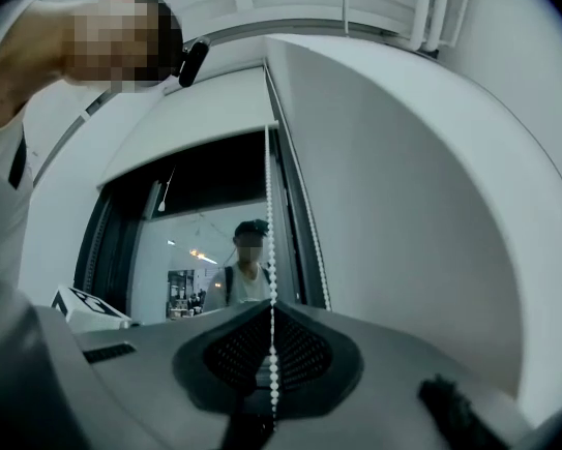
3D distance between the surface at <363, 146> and the surface at <321, 139> = 92mm.
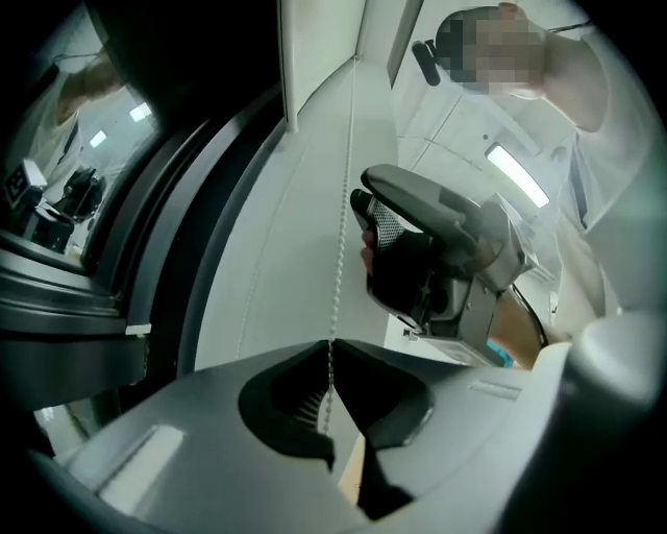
3D distance between the surface at <208, 166> and the surface at <220, 343> = 222mm.
